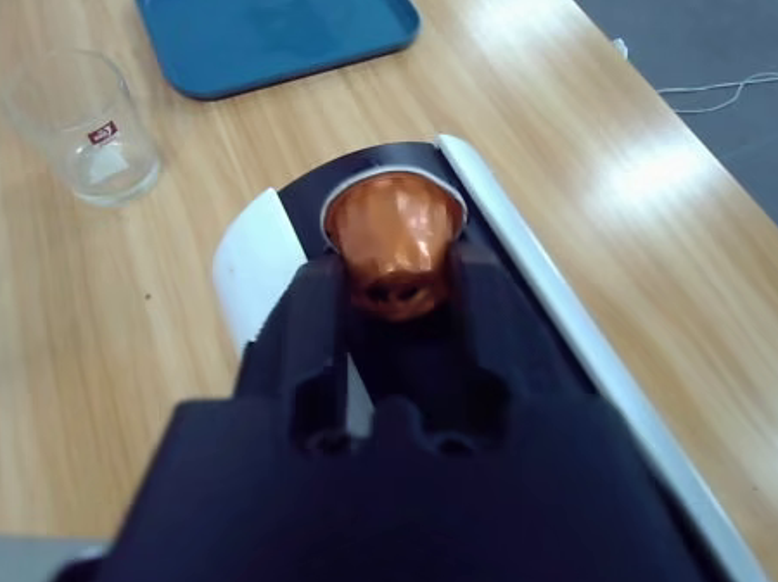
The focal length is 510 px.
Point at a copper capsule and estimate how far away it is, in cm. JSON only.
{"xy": [391, 221], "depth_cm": 11.4}
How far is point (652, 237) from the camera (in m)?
0.41
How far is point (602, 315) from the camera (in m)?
0.37
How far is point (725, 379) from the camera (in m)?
0.36
